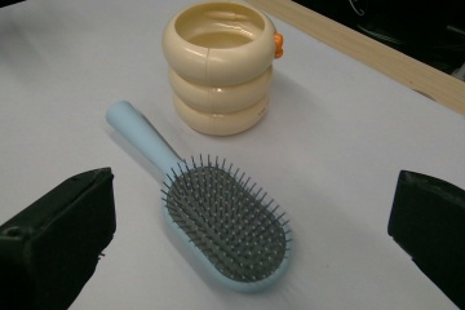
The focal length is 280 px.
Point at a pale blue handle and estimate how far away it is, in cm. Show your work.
Location: (127, 119)
Edge pixels: (133, 145), (151, 126)
Size in the image = √((151 − 133)² + (145 − 126)²) = 26 px
Real size ≈ 2.6 cm
Distance = focal length × real size ÷ size in the image = 280 × 2.6 ÷ 26 = 28.0 cm
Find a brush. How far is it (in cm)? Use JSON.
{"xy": [222, 215], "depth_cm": 21.9}
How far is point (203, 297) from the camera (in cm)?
20.8
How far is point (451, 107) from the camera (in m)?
0.344
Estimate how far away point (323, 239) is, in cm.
23.1
